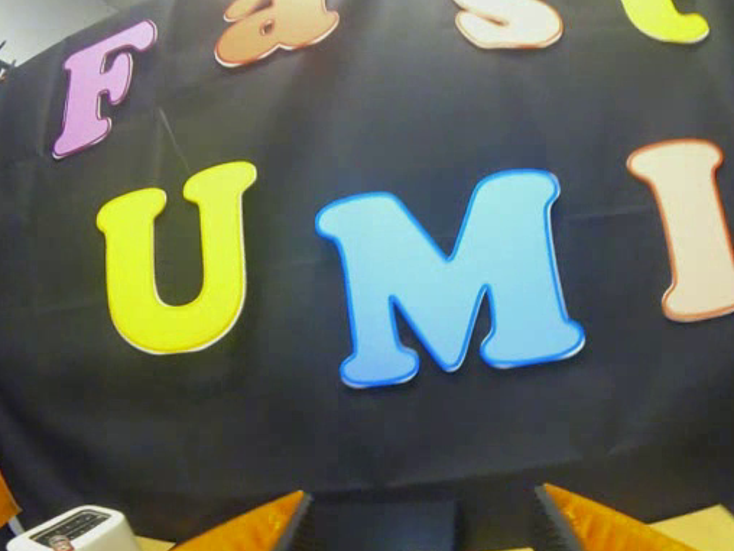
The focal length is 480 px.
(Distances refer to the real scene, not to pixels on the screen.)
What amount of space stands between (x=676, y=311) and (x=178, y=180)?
0.798m

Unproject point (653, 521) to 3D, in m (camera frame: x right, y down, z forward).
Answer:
(0.448, 0.438, 0.528)

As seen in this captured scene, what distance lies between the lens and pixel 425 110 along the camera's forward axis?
0.648 m

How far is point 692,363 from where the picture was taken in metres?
0.536

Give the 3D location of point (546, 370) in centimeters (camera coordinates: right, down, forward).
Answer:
(24.3, 14.6, 58.1)

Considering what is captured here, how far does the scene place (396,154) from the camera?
2.120 feet

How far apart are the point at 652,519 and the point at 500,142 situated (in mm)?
710

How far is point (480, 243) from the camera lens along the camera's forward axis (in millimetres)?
610

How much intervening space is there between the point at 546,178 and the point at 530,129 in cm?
9.1

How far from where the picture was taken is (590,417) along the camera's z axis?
0.564 m

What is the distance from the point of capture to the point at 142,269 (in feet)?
2.272

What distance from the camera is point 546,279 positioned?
0.589 meters

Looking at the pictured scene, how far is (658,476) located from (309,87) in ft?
2.885

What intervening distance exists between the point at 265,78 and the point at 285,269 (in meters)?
0.372

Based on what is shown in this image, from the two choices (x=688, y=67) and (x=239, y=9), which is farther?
(x=239, y=9)

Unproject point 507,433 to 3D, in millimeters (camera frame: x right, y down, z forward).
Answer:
(193, 247, 584)

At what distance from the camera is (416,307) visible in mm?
618

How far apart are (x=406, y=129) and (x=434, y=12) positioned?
0.926ft

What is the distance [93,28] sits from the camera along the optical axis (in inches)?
32.31
